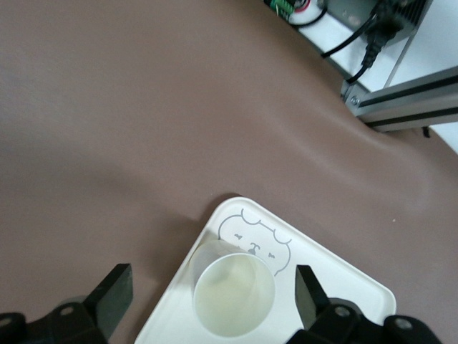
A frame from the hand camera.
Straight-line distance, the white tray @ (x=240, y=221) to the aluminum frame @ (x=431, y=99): 228 millimeters.
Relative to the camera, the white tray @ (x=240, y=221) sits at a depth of 325 millimeters.
